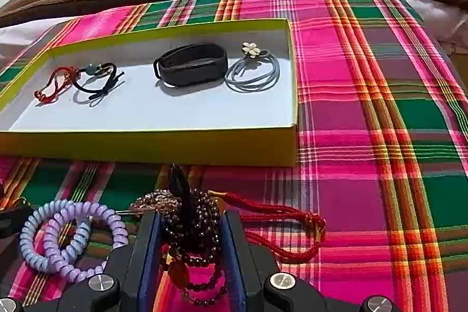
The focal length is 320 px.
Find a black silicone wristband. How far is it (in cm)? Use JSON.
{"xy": [191, 68], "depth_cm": 26.5}
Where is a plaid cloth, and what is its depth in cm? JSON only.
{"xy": [400, 167], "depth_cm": 17.0}
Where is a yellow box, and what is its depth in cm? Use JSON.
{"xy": [264, 118], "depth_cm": 23.0}
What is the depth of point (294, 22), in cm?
33.5
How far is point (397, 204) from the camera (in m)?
0.155
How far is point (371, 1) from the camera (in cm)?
33.5
